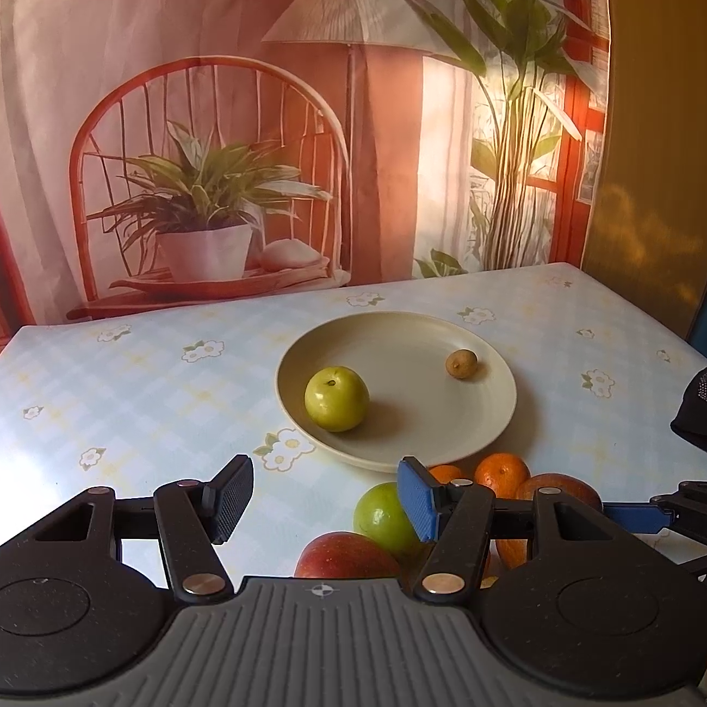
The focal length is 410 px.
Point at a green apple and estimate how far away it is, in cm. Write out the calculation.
Location: (337, 398)
Edges: (336, 366), (336, 433)
Size in the image = 433 - 366 = 67 px
True size: about 4.7 cm
Distance from the camera = focal length * true size / size in the image = 410 * 4.7 / 67 = 28.8 cm
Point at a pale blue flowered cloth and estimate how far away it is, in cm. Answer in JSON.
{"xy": [141, 392], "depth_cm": 35.4}
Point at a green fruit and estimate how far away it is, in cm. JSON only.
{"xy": [380, 517], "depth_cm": 20.4}
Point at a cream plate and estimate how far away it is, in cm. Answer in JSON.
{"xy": [413, 392], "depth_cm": 33.8}
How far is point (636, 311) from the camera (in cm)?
45.4
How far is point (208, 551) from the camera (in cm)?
7.0
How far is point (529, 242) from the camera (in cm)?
64.9
